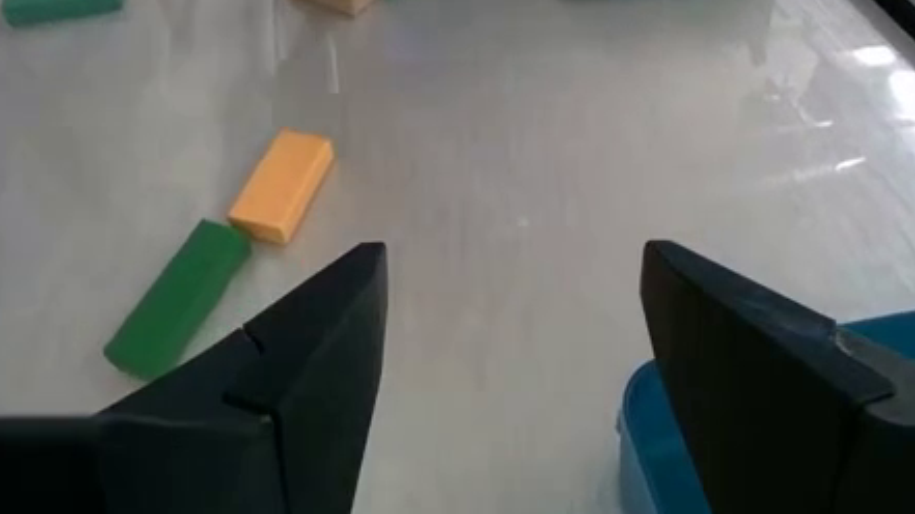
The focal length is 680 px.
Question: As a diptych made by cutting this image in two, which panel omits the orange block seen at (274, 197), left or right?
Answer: Right

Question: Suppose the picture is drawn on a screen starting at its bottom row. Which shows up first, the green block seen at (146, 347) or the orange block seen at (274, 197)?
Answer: The green block

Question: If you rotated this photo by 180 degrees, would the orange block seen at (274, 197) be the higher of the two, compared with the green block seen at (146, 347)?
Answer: No

